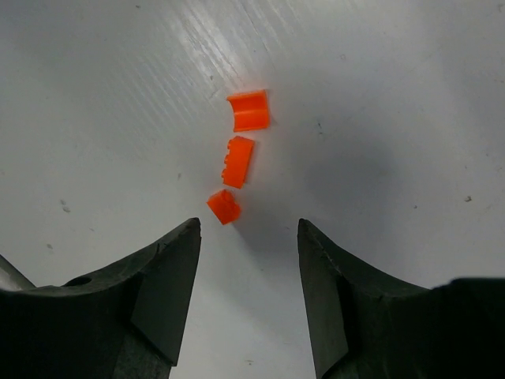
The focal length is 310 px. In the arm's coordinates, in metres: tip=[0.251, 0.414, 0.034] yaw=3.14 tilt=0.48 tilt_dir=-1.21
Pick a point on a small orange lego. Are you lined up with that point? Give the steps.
Small orange lego: pixel (222, 203)
Where the gripper would land: (255, 207)
Offset right in the image ≈ -0.017 m
Offset up in the image ≈ 0.004 m
Image right, in the arm's axes = (cos(yaw), sin(yaw)) = (cos(3.14), sin(3.14)) = (-1.000, 0.002)
Image up, in the arm's axes = (-sin(yaw), cos(yaw)) = (-0.002, -1.000)
Move = offset right * image right + offset up * image up = -0.017 * (-1.000, 0.002) + 0.004 * (-0.002, -1.000) = (0.017, -0.004) m
Goal = tip + move = (0.251, 0.414) + (0.017, -0.004) = (0.268, 0.410) m
Length of the move = sqrt(0.017^2 + (-0.004)^2) = 0.017 m
Lined up (within 0.02 m)? 0.017 < 0.02, so yes
